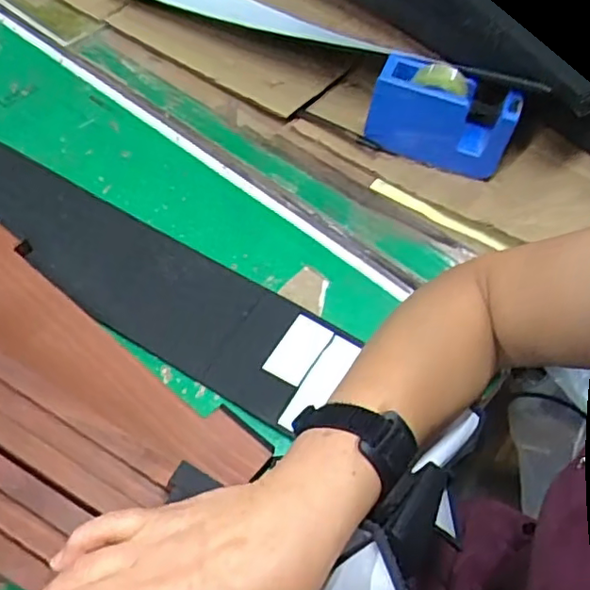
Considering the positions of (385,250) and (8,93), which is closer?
(385,250)

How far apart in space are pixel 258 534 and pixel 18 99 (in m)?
0.52

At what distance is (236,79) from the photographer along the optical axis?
0.65 metres

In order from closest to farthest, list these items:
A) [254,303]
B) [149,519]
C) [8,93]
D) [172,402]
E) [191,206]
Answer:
[149,519]
[172,402]
[254,303]
[191,206]
[8,93]

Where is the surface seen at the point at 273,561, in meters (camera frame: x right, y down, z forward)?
(-0.010, 0.129, 0.297)

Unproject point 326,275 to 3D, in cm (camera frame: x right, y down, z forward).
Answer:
(2.7, -1.7, 52.4)

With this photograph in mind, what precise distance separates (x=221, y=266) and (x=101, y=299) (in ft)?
0.33

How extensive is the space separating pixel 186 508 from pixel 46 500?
91mm

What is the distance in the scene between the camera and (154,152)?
594 mm

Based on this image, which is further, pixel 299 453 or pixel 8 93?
pixel 8 93

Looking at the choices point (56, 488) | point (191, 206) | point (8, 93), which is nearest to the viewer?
point (56, 488)

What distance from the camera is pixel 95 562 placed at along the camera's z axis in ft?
1.01

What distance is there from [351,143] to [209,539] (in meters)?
0.41

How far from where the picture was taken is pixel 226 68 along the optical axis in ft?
2.18

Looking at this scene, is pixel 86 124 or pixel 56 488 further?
pixel 86 124

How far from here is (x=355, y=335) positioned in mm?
499

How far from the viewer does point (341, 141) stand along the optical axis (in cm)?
60.9

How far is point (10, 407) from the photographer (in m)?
0.38

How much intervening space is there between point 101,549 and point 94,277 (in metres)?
0.24

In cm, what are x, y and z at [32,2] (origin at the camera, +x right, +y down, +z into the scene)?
(-30.3, -33.8, 70.6)

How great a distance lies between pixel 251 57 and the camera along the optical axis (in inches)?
25.10

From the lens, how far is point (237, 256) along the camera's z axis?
0.53 metres

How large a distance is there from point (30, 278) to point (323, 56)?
0.38 metres
